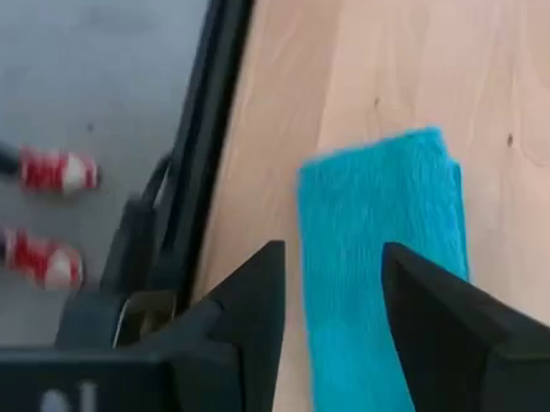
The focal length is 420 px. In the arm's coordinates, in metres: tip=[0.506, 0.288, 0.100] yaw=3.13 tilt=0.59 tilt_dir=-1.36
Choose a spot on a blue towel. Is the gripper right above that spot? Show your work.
Blue towel: pixel (377, 191)
Going straight down, the gripper lands at: (354, 271)
Gap right in the image ≈ 0.011 m
Gap up in the image ≈ 0.033 m
Image right, in the arm's axes = (cos(yaw), sin(yaw)) = (cos(3.13), sin(3.13)) = (-1.000, 0.012)
Image up, in the arm's axes = (-sin(yaw), cos(yaw)) = (-0.012, -1.000)
Move = gap right × image right + gap up × image up = 0.011 × (-1.000, 0.012) + 0.033 × (-0.012, -1.000) = (-0.011, -0.033) m
Target = tip + move = (0.506, 0.288) + (-0.011, -0.033) = (0.495, 0.255) m
Length of the move = √((-0.011)² + (-0.033)²) = 0.035 m
Lined up (within 0.02 m)? 0.035 ≥ 0.02, so no
